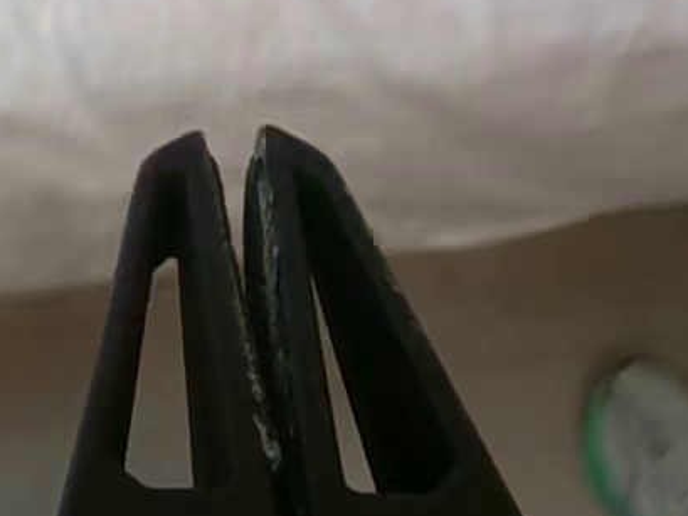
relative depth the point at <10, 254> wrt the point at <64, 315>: -40.9cm
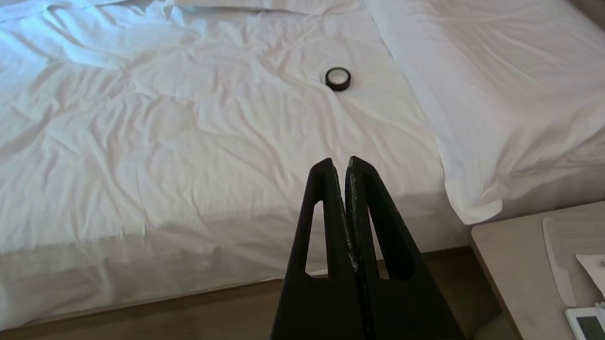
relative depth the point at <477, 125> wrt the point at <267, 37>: -28.7cm
